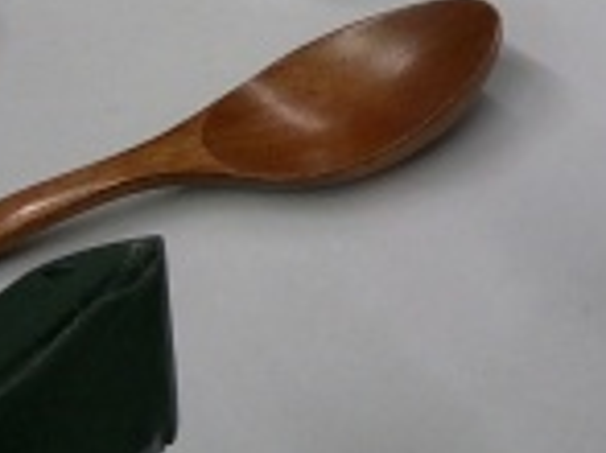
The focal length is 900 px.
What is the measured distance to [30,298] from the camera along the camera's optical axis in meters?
0.079

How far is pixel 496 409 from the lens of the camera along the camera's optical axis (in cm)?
14.7

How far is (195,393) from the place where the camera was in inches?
6.59

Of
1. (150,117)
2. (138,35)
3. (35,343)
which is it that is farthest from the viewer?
(138,35)

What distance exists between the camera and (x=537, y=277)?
0.528 feet

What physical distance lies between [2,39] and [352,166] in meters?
0.123

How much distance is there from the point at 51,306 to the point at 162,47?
0.167 metres

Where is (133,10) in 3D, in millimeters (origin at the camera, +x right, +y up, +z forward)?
(-43, 57, 250)

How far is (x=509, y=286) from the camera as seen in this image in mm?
162

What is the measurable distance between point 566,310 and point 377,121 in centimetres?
5.4

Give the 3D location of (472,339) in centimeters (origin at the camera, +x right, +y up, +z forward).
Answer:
(3.0, -2.0, 15.7)

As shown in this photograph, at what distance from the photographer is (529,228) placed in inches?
6.64

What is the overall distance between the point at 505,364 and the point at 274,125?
0.070 meters

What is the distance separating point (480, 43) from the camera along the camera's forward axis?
0.589 ft

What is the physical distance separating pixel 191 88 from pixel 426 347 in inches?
3.77

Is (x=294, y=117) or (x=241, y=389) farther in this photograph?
(x=294, y=117)

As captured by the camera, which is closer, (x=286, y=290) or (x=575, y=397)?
(x=575, y=397)

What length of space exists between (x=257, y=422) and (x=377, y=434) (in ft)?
0.070

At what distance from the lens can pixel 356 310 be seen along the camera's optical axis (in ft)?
0.553

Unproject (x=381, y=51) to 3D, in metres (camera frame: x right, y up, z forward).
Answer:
(0.017, 0.037, 0.187)

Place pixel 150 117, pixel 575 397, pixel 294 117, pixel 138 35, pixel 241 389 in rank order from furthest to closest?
pixel 138 35 → pixel 150 117 → pixel 294 117 → pixel 241 389 → pixel 575 397

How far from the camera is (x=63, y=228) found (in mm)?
203

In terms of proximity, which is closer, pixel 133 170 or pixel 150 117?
pixel 133 170
